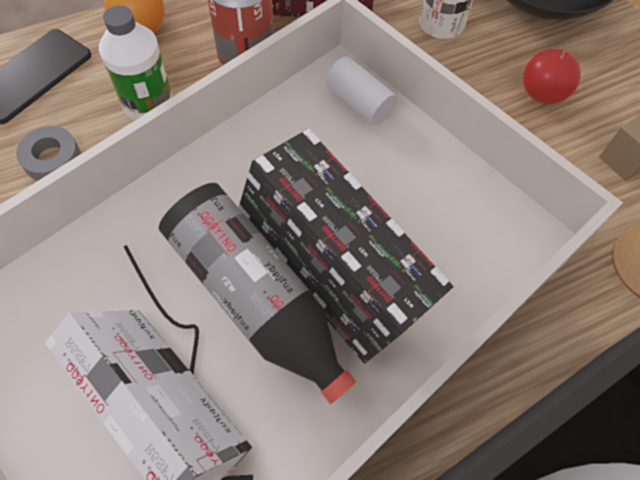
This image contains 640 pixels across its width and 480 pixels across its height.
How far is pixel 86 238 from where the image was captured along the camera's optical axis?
631mm

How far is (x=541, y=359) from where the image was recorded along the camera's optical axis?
0.586 meters

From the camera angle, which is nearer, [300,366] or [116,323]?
[300,366]

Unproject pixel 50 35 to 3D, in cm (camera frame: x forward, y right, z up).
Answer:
(75.9, -34.5, 26.2)

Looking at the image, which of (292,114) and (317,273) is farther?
(292,114)

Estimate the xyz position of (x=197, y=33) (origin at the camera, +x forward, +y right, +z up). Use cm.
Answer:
(77.8, -16.1, 27.2)

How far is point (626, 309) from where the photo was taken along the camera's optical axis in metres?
0.613

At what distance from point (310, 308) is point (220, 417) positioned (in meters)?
0.131

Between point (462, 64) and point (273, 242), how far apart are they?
1.277 feet

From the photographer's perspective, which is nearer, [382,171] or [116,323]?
[116,323]

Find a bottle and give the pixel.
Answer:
(133, 63)

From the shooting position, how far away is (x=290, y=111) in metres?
0.718

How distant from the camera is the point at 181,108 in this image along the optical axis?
638 millimetres

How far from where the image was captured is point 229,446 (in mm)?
495

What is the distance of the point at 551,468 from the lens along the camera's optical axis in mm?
536

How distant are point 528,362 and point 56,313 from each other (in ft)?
1.546

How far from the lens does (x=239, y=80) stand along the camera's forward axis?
2.215 ft

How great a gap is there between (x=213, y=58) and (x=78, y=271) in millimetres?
323
